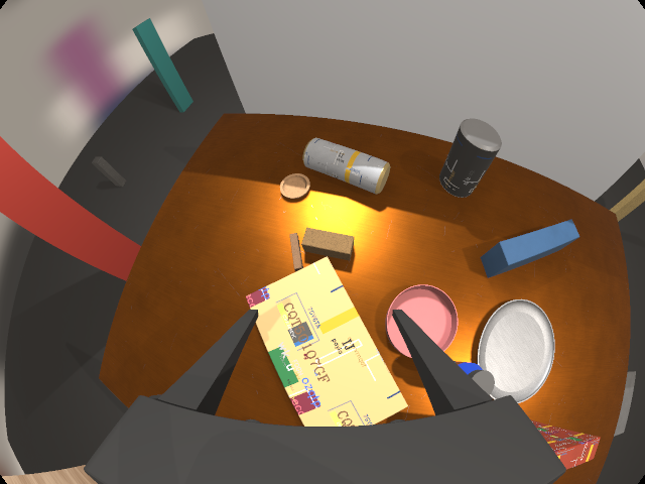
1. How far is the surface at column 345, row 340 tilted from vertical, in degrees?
90
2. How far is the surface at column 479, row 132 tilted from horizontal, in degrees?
0
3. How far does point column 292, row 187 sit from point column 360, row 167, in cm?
12
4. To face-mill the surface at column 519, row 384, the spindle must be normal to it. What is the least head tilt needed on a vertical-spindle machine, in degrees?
1
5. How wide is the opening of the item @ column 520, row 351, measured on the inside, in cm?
15
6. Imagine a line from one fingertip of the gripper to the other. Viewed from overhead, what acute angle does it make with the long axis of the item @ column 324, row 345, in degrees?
64
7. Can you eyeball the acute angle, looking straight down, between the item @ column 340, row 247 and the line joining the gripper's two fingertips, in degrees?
15
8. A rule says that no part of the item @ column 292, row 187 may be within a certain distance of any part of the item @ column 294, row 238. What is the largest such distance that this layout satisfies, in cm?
6
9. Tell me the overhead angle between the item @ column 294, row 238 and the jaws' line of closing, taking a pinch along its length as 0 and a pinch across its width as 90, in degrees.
80
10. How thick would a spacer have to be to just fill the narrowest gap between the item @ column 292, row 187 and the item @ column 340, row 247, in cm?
7
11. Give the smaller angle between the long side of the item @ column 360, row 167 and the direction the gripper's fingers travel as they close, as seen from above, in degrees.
30
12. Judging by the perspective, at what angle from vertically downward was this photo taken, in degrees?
24
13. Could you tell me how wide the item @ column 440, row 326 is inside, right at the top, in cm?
9
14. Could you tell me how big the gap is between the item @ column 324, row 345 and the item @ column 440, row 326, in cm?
2
